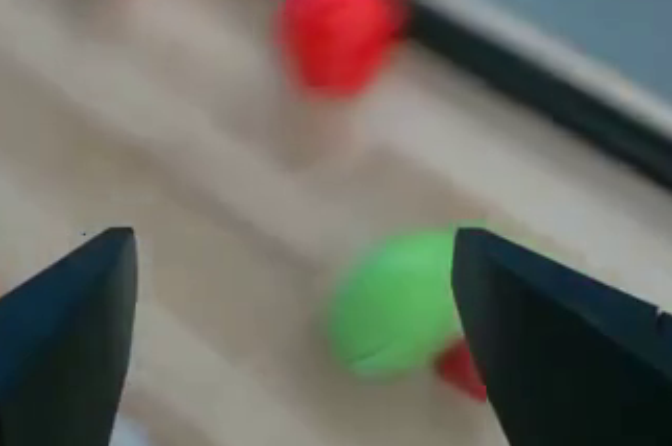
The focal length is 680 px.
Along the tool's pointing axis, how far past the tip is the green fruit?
Around 13.9 centimeters
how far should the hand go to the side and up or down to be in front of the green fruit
Right: 4.8 centimeters, down: 11.1 centimeters
